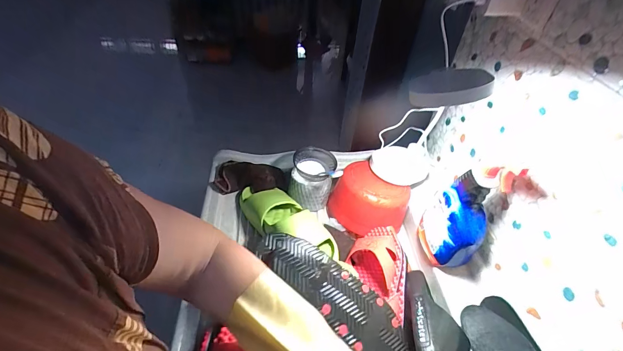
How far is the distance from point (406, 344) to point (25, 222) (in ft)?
1.597

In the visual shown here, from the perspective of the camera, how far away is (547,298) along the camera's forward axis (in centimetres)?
46.3

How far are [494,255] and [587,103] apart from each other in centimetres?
29.3

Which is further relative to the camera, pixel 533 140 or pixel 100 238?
pixel 533 140

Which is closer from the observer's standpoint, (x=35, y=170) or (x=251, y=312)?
(x=35, y=170)

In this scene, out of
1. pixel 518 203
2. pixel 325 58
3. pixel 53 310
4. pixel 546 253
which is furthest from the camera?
pixel 325 58

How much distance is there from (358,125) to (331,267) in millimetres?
1236

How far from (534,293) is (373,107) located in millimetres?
1099

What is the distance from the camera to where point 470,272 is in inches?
23.30

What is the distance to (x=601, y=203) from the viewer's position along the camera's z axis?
37.6 centimetres

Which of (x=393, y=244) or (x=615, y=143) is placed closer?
(x=615, y=143)

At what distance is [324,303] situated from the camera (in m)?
0.452

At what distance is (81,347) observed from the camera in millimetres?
188

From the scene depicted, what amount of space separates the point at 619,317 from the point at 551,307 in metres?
0.099

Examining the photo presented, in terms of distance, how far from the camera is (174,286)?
30.9 cm

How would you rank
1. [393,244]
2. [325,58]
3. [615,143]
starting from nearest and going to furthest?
1. [615,143]
2. [393,244]
3. [325,58]

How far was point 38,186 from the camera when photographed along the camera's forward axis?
0.604ft

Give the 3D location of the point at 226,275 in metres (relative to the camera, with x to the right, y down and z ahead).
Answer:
(-0.087, 0.102, 0.321)

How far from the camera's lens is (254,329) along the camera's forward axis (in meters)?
0.311

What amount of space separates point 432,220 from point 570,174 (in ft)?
0.809

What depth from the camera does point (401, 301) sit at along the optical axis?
554mm

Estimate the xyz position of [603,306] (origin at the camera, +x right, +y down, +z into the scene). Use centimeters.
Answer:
(35.1, 15.7, 37.8)

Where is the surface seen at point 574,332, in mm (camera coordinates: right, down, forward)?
(351, 210, 420)
